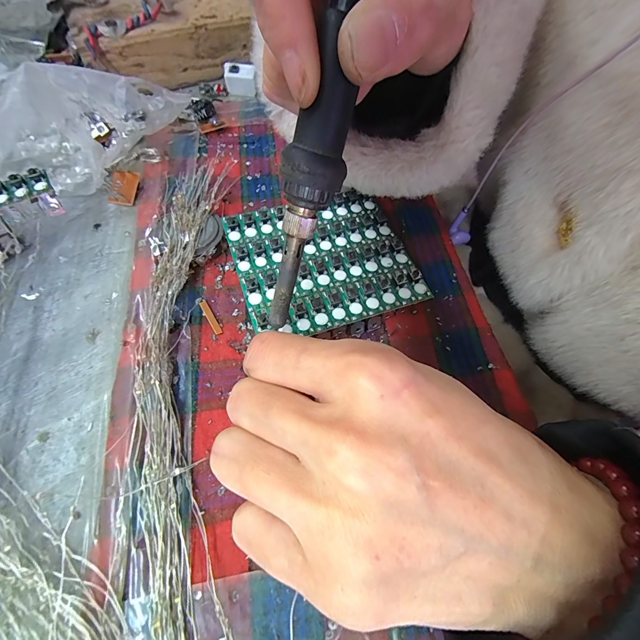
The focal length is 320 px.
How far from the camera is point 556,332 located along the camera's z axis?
17.5 cm

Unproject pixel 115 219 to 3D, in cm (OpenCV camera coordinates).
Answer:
(-13.3, -6.5, 20.7)

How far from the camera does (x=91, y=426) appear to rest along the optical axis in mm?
149

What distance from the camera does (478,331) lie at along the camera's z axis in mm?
177

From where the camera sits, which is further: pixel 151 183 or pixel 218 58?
pixel 218 58

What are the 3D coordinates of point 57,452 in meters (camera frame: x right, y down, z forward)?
(-0.118, 0.060, 0.144)

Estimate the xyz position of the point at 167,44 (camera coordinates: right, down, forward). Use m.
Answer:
(-0.120, -0.217, 0.252)

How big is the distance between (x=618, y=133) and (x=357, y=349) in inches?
5.32

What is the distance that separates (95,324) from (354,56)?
0.174m

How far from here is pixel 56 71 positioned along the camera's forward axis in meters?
0.188

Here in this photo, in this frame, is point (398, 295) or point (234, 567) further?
point (398, 295)

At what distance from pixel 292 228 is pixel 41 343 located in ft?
0.493

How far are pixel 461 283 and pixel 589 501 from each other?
132 millimetres

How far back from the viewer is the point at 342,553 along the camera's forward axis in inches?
2.79

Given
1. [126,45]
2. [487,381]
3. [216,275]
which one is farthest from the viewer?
[126,45]

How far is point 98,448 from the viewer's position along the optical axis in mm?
145

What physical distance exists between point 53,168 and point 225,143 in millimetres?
116

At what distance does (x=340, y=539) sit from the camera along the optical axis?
72mm

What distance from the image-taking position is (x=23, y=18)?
11.41 inches

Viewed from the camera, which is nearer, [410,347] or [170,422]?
[170,422]

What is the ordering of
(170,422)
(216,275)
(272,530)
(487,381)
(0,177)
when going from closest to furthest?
(272,530) < (170,422) < (487,381) < (216,275) < (0,177)

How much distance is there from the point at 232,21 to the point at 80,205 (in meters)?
0.198

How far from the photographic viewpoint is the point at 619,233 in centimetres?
12.4
